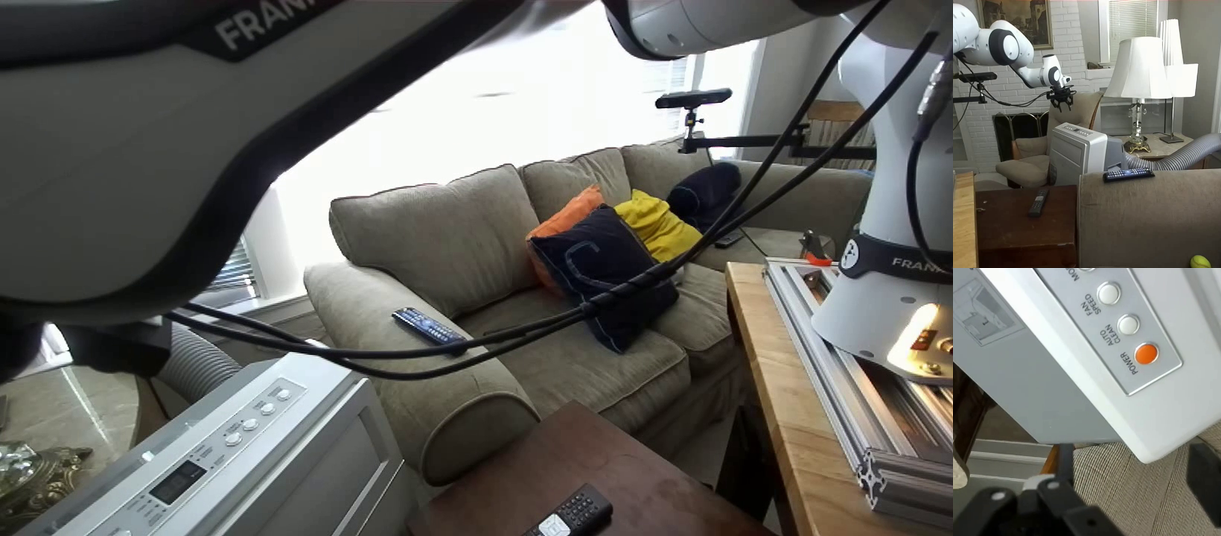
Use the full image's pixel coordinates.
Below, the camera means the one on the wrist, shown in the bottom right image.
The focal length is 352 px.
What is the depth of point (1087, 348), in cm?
24.2
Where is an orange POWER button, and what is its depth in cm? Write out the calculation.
Location: (1146, 353)
Edge pixels: (1135, 359), (1157, 348)
Span in the image = √((1157 - 1135)² + (359 - 348)²) = 25 px
Real span ≈ 1.6 cm
Depth = focal length · real span / span in the image = 352 · 1.6 / 25 = 22.5 cm
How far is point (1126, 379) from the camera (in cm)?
26.0
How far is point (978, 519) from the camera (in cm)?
10.2
